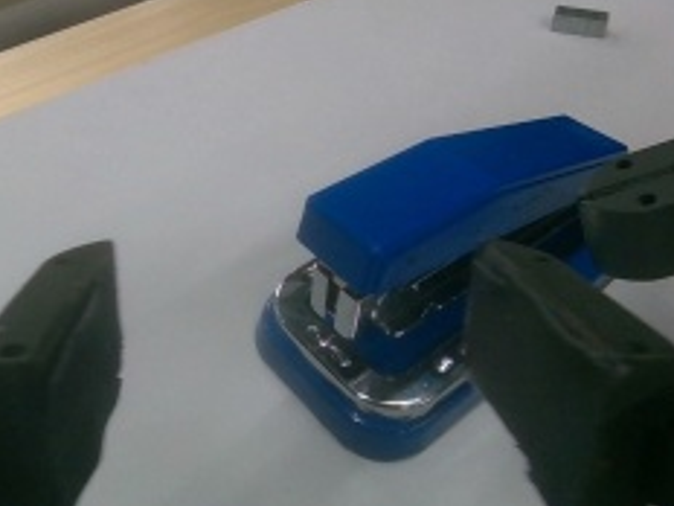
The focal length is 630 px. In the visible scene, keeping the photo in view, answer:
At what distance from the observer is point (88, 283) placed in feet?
0.285

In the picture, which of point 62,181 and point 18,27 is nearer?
point 62,181

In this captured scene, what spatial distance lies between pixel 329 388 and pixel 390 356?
0.017 m

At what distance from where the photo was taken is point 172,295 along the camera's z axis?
190mm

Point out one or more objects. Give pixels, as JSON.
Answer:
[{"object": "glossy blue plastic stapler", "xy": [428, 277]}]

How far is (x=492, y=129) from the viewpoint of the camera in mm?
175

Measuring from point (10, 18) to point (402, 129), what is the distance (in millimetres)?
1318

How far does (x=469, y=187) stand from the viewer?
149 mm

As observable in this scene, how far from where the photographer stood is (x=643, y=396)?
0.225 feet

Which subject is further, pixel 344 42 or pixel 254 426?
pixel 344 42

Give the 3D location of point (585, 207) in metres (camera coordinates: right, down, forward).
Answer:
(0.050, -0.009, 0.141)

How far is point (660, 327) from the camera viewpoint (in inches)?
7.78

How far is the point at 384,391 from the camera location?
15.5cm

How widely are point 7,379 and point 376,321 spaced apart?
0.101 meters

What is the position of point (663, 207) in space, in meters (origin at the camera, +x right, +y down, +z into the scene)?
(0.062, -0.009, 0.132)

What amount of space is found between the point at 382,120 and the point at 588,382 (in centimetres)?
20.4

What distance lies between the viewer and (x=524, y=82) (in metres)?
0.289

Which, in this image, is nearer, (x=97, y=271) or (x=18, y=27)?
(x=97, y=271)
